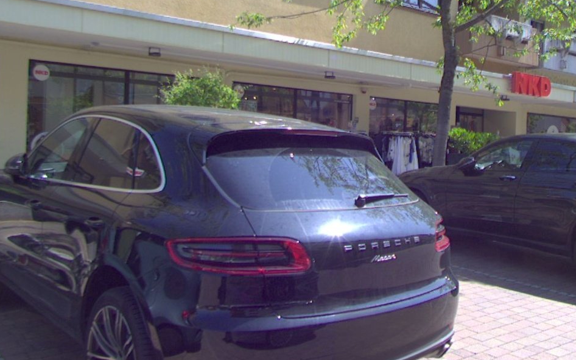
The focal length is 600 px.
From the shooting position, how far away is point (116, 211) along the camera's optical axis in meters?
3.10

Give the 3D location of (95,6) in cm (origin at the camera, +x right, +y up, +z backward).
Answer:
(-326, 285, -1039)

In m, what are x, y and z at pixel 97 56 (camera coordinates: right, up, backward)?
(-3.90, 2.46, -12.65)

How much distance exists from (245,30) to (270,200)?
926 cm

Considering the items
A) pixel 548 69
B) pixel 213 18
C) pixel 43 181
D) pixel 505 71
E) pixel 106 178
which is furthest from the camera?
pixel 548 69

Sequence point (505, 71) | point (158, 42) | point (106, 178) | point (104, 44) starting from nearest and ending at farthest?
point (106, 178)
point (158, 42)
point (104, 44)
point (505, 71)

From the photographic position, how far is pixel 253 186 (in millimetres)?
3301

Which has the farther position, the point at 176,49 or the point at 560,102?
the point at 560,102

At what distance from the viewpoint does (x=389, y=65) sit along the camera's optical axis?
14.6 meters

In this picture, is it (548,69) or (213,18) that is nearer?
(213,18)

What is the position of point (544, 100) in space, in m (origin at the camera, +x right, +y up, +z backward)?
(9.08, 2.69, -20.64)

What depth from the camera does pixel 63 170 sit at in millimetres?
4088

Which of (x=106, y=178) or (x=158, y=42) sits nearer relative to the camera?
(x=106, y=178)

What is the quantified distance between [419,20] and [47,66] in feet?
35.1

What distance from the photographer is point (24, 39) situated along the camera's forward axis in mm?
11819

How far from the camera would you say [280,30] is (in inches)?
598

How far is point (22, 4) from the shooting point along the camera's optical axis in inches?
388

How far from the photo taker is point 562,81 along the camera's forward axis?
2300 cm

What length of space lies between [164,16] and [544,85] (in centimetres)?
1164

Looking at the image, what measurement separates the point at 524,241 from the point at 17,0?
8384 millimetres

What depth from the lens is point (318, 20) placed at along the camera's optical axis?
1589 cm

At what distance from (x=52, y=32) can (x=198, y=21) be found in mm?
3778

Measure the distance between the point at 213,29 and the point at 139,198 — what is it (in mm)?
9249
